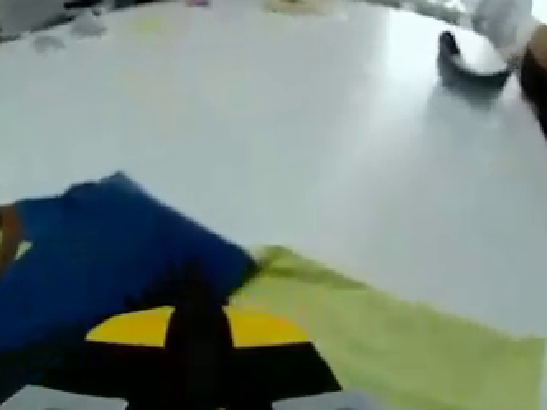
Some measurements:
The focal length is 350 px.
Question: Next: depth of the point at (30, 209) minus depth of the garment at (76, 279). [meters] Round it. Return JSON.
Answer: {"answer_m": 0.04}

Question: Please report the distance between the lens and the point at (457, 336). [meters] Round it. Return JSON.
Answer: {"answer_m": 0.21}

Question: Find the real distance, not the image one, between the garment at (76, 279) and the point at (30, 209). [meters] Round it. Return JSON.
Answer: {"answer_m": 0.09}

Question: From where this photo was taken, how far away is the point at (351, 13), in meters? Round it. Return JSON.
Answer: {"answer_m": 1.11}

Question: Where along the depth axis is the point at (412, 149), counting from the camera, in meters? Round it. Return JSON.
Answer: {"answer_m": 0.40}

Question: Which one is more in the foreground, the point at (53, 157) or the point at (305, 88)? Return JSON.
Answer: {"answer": "point at (53, 157)"}

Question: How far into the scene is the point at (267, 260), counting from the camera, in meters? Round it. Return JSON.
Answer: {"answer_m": 0.24}

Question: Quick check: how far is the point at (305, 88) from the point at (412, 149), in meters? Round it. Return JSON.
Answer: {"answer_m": 0.19}

